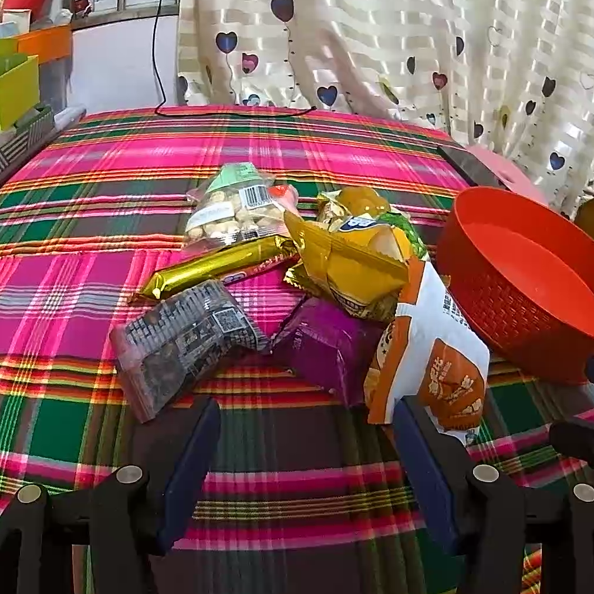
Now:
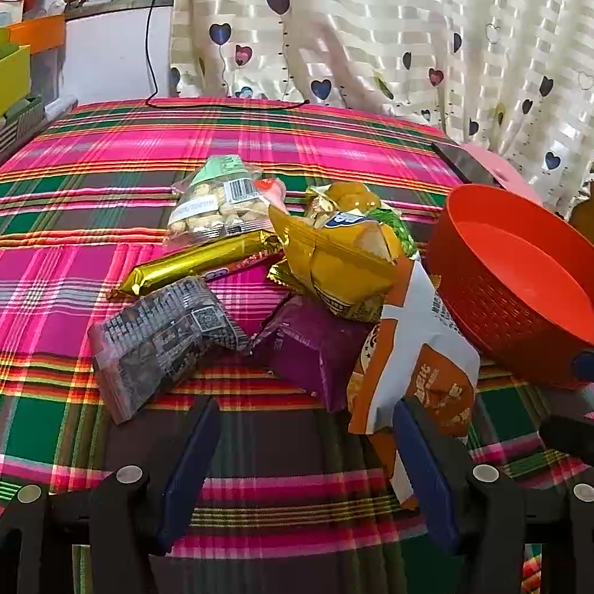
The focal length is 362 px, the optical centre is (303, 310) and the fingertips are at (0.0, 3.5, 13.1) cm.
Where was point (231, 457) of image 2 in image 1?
[253, 452]
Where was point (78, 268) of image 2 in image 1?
[98, 273]
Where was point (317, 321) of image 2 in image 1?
[334, 321]
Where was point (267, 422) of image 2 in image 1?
[287, 418]
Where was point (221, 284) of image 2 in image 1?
[239, 288]
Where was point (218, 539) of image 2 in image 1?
[241, 531]
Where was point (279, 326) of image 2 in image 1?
[297, 326]
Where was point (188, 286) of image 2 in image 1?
[209, 289]
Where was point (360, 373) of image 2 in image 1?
[377, 369]
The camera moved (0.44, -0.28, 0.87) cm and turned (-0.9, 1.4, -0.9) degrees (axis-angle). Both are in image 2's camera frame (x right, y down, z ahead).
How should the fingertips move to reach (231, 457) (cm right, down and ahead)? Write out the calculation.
Match in image 1: (253, 452)
Lens distortion: too large to triangulate
Depth by eye ~ 16.2 cm
Right of the camera ~ -3.5 cm
Down from the camera ~ 7.1 cm
From the fingertips = (right, down, depth) - fingertips = (-3.5, 7.1, 16.2) - (0.0, 3.5, 13.1) = (-3.5, 3.6, 3.1) cm
Between the fingers? no
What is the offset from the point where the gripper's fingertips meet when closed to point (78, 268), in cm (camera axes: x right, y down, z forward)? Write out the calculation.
Match in image 1: (98, 273)
Lens distortion: too large to triangulate
Depth by eye ~ 22.9 cm
Right of the camera ~ -16.6 cm
Down from the camera ~ -3.1 cm
From the fingertips = (right, down, depth) - fingertips = (-16.6, -3.1, 22.9) - (0.0, 3.5, 13.1) = (-16.6, -6.6, 9.8) cm
Between the fingers? no
